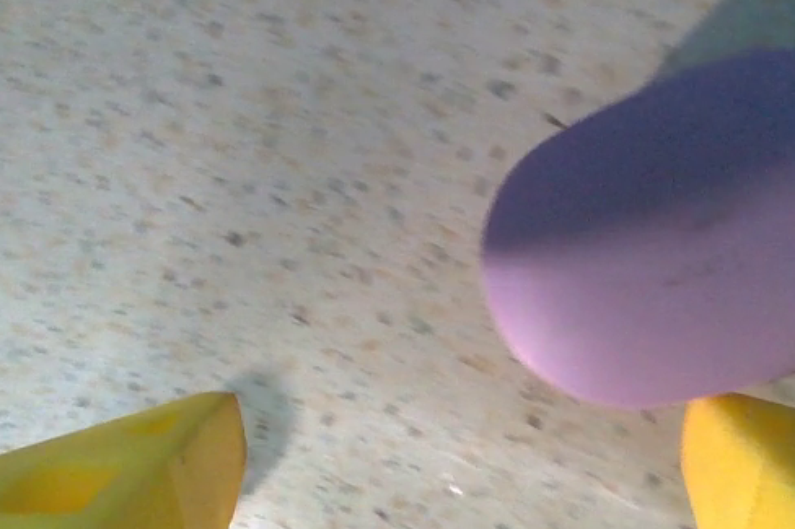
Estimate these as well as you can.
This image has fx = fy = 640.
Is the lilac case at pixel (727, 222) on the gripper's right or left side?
right

